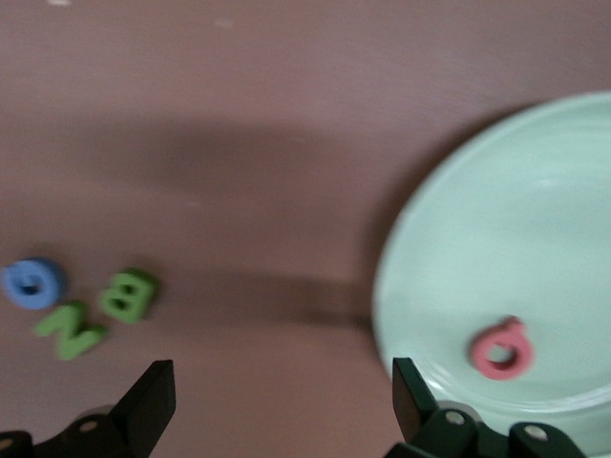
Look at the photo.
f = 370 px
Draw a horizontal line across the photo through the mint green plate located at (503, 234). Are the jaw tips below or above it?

below

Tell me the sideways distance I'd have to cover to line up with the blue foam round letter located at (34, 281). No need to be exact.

left 15 centimeters

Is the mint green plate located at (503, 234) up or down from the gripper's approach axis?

up

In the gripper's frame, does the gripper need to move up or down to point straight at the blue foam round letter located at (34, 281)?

up

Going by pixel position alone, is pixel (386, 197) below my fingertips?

no

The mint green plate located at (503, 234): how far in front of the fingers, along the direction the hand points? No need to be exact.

approx. 4 centimeters

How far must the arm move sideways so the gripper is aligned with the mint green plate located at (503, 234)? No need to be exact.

right 12 centimeters

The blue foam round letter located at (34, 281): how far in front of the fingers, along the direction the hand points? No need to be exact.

approx. 6 centimeters

